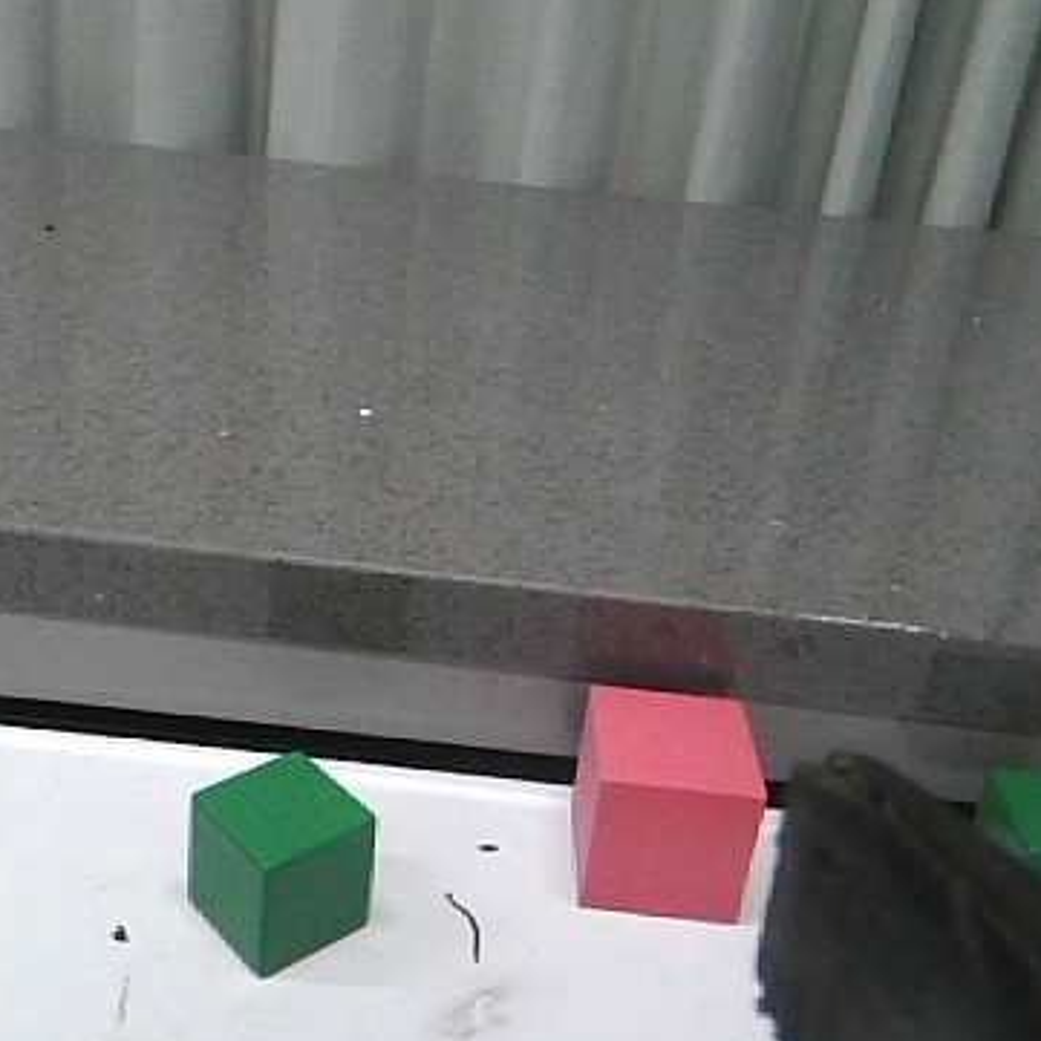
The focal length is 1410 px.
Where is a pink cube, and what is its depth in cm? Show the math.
Pixel: (667, 803)
Opposite edges: (656, 911), (680, 696)
Apparent size = √((680 − 656)² + (911 − 696)²) = 216 px
Physical size ≈ 8.1 cm
Depth = focal length × physical size ÷ apparent size = 1410 × 8.1 ÷ 216 = 52.9 cm
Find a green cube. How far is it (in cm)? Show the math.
Pixel: (284, 843)
Opposite edges: (239, 777), (326, 943)
Apparent size = √((326 − 239)² + (943 − 777)²) = 187 px
Physical size ≈ 6.6 cm
Depth = focal length × physical size ÷ apparent size = 1410 × 6.6 ÷ 187 = 49.8 cm
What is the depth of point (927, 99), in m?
1.093
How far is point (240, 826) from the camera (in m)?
0.483
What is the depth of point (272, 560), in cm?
55.8
